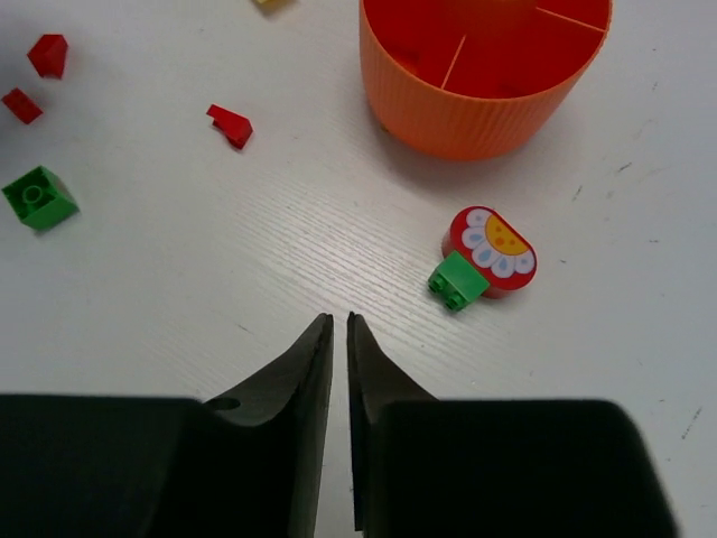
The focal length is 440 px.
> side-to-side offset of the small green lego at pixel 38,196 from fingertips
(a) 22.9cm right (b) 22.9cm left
(b) 22.9cm left
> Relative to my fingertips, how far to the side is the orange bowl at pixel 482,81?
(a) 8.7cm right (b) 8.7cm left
(a) 8.7cm right
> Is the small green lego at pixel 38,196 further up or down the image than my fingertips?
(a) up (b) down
(a) up
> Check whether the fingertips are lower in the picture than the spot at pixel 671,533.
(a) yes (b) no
(b) no
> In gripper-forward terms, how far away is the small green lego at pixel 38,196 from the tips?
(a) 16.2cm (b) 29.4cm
(a) 16.2cm
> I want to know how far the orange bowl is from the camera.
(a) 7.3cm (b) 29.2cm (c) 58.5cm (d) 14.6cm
(b) 29.2cm
